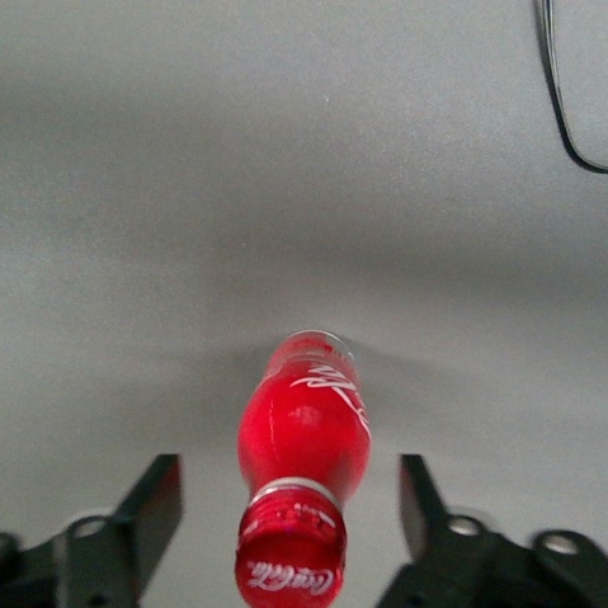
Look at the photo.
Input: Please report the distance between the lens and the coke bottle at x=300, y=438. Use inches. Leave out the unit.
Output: 5.8
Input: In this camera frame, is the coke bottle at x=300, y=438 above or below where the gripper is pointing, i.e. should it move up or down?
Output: up
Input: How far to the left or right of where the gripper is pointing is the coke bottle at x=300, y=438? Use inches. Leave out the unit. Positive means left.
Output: -0.2
